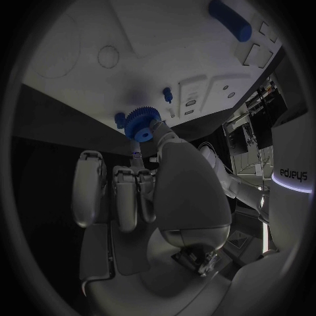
hey which is further back, the surface at (228, 138) or the small blue peg at (168, 95)

The surface at (228, 138)

hey which is further back, the surface at (161, 116) or the surface at (224, 83)

The surface at (161, 116)

hey which is further back, the surface at (113, 123) or the surface at (109, 95)

The surface at (113, 123)

